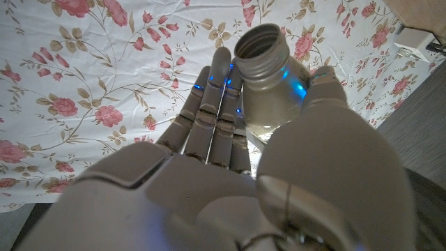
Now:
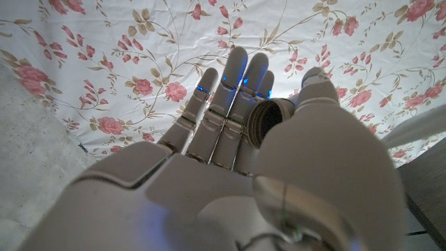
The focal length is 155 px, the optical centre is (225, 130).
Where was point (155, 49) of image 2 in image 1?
[85, 69]
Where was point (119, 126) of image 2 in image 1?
[18, 152]
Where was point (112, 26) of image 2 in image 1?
[27, 36]
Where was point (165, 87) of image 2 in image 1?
[95, 110]
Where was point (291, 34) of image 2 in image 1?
hidden
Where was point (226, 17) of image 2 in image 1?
[169, 54]
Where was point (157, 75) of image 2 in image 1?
[86, 96]
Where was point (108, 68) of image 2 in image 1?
[11, 80]
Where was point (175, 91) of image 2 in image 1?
[108, 115]
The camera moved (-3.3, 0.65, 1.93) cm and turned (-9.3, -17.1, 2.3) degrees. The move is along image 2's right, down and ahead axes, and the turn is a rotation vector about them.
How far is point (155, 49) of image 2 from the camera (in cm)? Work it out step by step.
In image 1: (85, 69)
Lens distortion: small, but non-square pixels can throw off triangulation
Depth ≈ 37.2 cm
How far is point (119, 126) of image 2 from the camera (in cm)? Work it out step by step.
In image 1: (18, 152)
Lens distortion: small
Without the rotation = (18, 152) rotated by (9.3, 17.1, -2.3) degrees = (114, 129)
Shift in x = 114 − 119 = -5 px, too small to triangulate
Depth ≈ 53.7 cm
